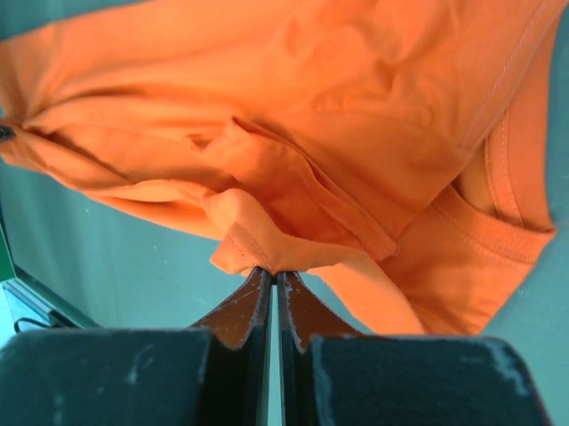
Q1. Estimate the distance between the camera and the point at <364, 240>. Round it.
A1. about 24 cm

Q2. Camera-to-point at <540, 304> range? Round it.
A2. about 21 cm

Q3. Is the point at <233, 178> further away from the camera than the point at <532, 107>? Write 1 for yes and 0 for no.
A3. 1

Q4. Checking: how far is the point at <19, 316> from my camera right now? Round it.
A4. about 80 cm

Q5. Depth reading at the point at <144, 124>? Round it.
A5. about 32 cm

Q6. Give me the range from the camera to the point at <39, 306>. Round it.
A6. about 69 cm

